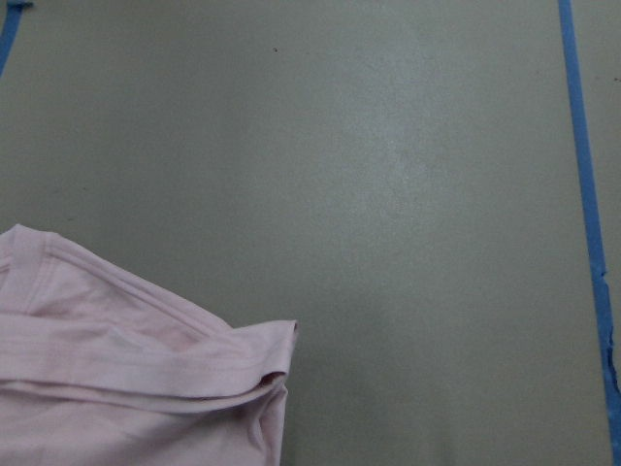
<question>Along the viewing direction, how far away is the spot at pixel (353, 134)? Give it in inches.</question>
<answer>11.9 inches</answer>
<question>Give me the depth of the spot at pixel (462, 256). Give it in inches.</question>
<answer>11.0 inches</answer>
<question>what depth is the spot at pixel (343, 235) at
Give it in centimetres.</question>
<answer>27.9 centimetres</answer>
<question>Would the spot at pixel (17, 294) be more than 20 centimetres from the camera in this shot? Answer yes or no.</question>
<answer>yes</answer>
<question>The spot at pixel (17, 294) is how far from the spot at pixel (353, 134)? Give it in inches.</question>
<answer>8.9 inches</answer>
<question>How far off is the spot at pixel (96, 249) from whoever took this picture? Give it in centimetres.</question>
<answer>26.8 centimetres</answer>
